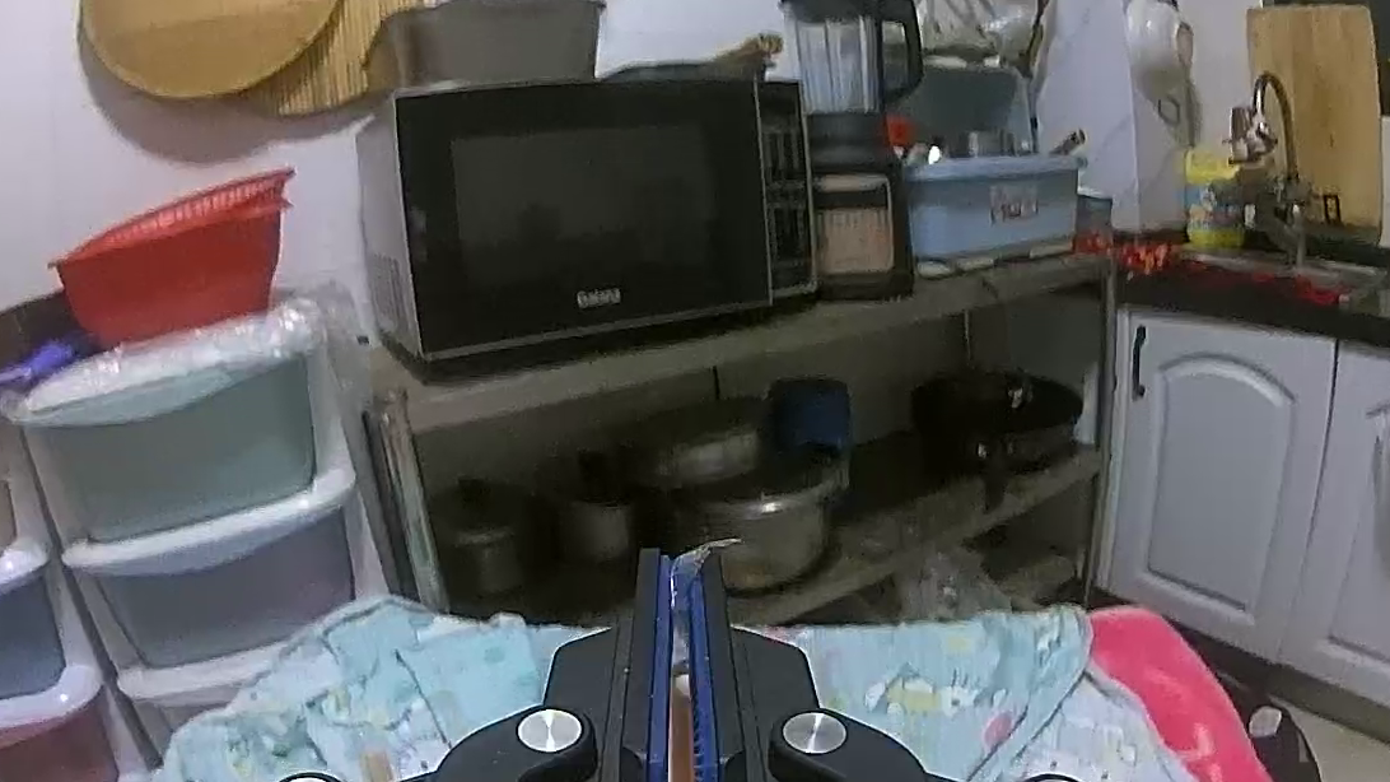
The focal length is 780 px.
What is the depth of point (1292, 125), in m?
1.20
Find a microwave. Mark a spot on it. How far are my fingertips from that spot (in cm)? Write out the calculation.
Where the fingertips would meet: at (683, 599), depth ≈ 12.9 cm
Microwave: at (531, 222), depth ≈ 74.2 cm
Ahead = object depth − fingertip depth = 74.2 − 12.9 = 61.3 cm
Right of the fingertips ≈ -14.2 cm
Down from the fingertips ≈ -19.3 cm
Distance = √(ahead² + right² + down²) = √(61.3² + (-14.2)² + (-19.3)²) = 65.8 cm
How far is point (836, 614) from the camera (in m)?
1.05
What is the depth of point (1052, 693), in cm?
49.8
